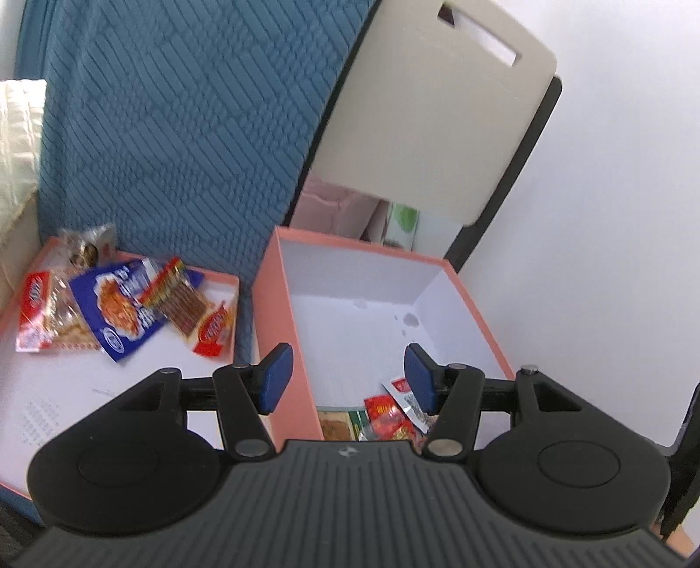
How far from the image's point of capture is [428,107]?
391mm

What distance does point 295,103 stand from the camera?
1.013 feet

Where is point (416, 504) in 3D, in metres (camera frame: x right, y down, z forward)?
(0.011, 0.039, 0.044)

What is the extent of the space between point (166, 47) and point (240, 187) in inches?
7.62

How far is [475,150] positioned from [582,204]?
10.47 inches

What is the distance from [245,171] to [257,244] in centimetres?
10.2

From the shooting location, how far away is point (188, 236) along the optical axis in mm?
393

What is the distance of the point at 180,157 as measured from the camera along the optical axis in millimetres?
326

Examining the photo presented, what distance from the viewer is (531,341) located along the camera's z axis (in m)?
0.574

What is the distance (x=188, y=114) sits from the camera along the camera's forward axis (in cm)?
29.6

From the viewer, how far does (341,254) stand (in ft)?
1.544

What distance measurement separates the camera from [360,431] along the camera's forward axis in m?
0.370

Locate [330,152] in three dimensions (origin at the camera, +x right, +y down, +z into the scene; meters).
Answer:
(-0.027, -0.163, 0.411)

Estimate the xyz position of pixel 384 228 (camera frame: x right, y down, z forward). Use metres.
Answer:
(0.107, -0.149, 1.035)

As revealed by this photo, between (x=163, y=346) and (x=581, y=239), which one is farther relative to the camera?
(x=581, y=239)

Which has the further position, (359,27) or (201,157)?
(201,157)

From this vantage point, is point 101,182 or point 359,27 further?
point 101,182

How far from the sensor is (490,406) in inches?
3.69

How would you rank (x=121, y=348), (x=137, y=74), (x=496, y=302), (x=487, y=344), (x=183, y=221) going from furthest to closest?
(x=496, y=302)
(x=487, y=344)
(x=183, y=221)
(x=121, y=348)
(x=137, y=74)

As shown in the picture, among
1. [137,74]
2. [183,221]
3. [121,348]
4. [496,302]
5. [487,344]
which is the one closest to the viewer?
[137,74]

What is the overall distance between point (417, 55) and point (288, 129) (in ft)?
0.642

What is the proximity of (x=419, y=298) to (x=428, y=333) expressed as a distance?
6.7cm

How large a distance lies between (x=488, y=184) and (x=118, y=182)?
542 millimetres
